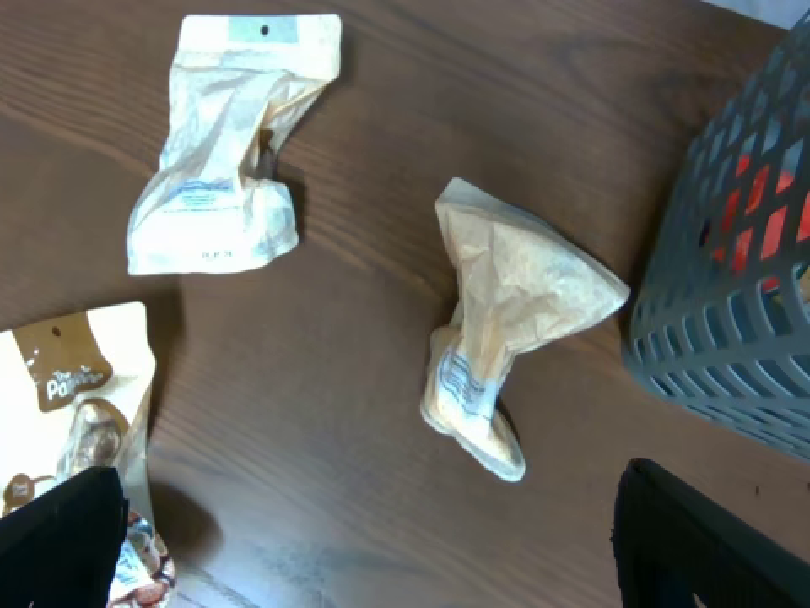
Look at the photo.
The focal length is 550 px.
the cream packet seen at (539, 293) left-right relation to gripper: Right.
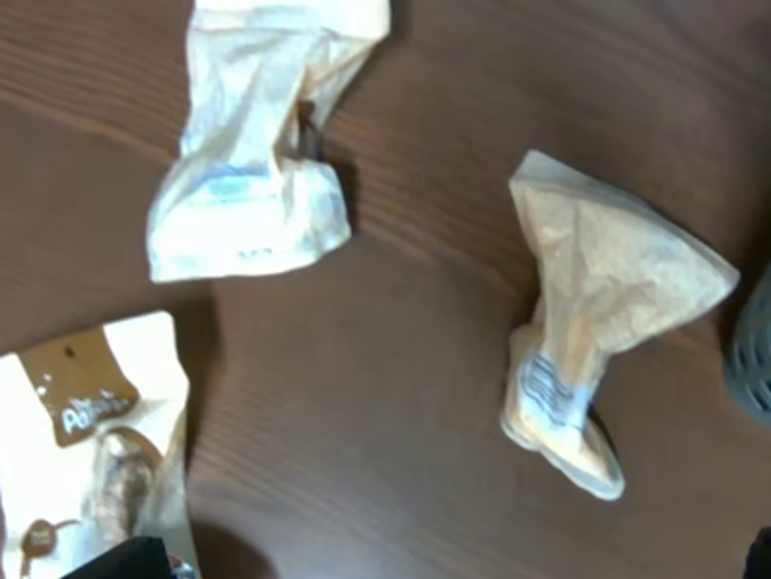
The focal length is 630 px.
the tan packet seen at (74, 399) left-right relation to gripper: Left.
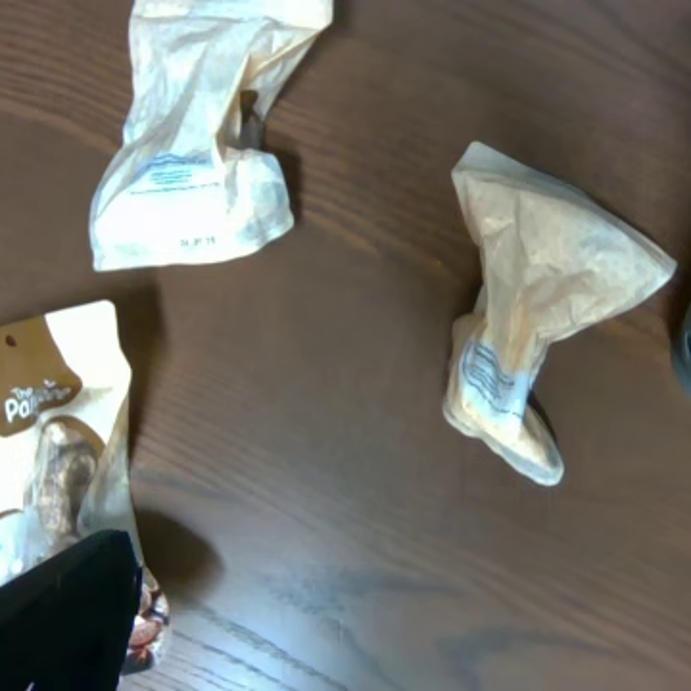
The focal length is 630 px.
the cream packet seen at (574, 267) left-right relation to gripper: Right.
